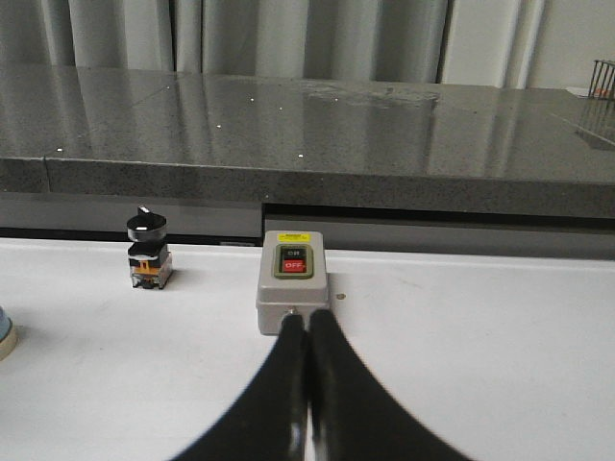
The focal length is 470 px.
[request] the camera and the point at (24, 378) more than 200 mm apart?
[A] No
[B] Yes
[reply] [B]
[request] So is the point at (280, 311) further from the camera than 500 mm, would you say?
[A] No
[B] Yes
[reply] [A]
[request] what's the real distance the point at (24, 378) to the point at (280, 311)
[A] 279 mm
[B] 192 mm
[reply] [B]
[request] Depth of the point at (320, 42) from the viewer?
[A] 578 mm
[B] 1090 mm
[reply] [B]
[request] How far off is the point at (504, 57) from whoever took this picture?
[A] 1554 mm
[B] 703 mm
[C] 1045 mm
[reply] [C]
